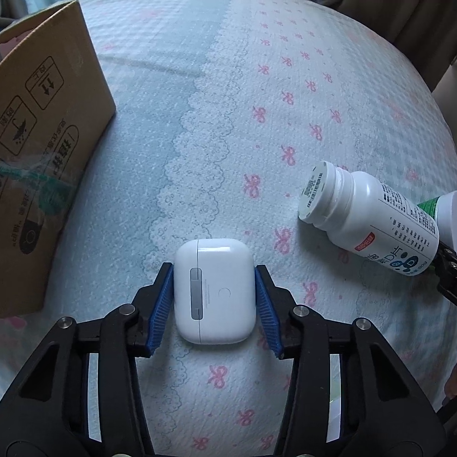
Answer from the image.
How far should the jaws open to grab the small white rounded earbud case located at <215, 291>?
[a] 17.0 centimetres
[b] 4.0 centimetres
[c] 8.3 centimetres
[b]
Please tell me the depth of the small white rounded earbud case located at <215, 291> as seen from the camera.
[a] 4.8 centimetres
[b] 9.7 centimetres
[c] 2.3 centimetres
[b]
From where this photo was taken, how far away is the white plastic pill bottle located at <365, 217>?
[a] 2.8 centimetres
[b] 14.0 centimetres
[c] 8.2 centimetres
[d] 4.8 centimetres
[c]
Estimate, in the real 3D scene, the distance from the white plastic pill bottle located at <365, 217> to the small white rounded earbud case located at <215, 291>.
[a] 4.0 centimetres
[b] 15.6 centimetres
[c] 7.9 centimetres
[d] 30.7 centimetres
[c]
